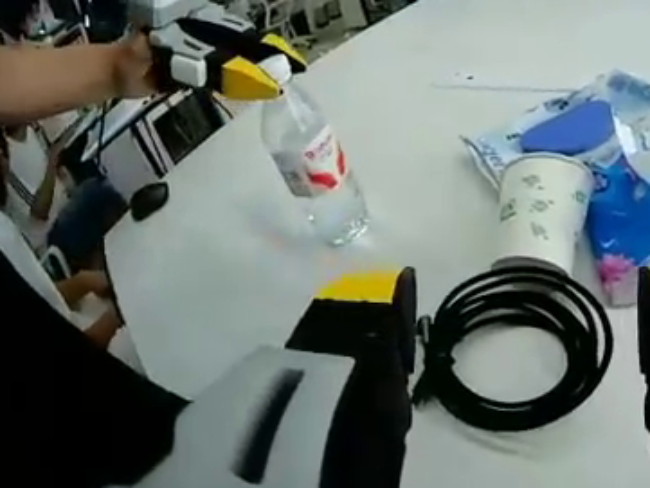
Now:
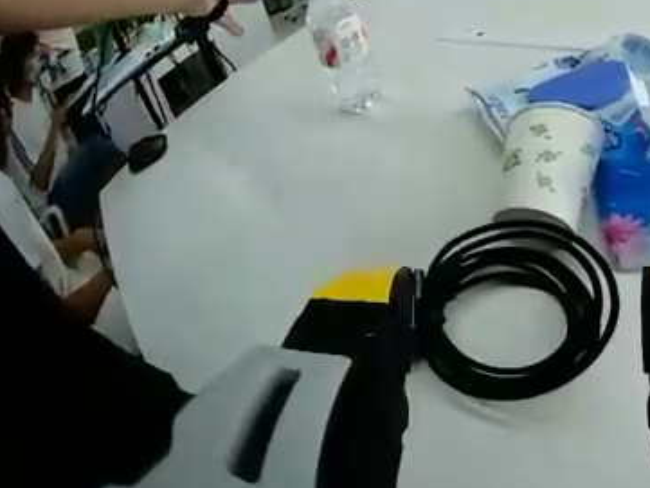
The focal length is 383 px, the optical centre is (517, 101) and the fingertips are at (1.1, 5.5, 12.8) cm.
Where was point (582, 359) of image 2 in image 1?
[581, 390]
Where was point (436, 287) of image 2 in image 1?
[443, 330]
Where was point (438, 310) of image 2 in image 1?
[446, 352]
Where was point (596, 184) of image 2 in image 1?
[588, 226]
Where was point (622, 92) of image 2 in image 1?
[608, 135]
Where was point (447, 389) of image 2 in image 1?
[457, 423]
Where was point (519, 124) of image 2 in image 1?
[512, 175]
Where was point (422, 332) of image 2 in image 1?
[431, 373]
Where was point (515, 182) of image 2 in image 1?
[512, 231]
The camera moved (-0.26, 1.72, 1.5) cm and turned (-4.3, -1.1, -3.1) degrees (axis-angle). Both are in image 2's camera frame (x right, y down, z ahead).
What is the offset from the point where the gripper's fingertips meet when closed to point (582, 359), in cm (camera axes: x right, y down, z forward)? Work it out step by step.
In image 1: (581, 390)
Lens distortion: noticeable, but triangulation still works here
With the camera's turn undone = (581, 390) rotated by (4.3, 1.1, 3.1) degrees = (571, 351)
Disparity in x = 571 - 582 = -11 px
Pixels from centre = 571 - 517 = 54 px
Depth = (focal length * move right - pixels from centre * move ahead) / disparity = (383 * (-0.26) - 54 * 1.5) / (-11) = (-99.58 - 81) / (-11) = -180.58 / (-11) = 16.4 cm
Right of the camera ≈ 3.4 cm
Down from the camera ≈ 13.4 cm
Offset = (right, down, depth) - fingertips = (3.4, 13.4, 16.4) - (1.1, 5.5, 12.8) = (2.3, 7.9, 3.6) cm
Between the fingers? no
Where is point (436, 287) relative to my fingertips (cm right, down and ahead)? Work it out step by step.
In image 1: (443, 330)
Lens distortion: too large to triangulate
Estimated depth ≈ 20.9 cm
Right of the camera ≈ -4.9 cm
Down from the camera ≈ 11.3 cm
Offset = (right, down, depth) - fingertips = (-4.9, 11.3, 20.9) - (1.1, 5.5, 12.8) = (-6.0, 5.8, 8.1) cm
Between the fingers? no
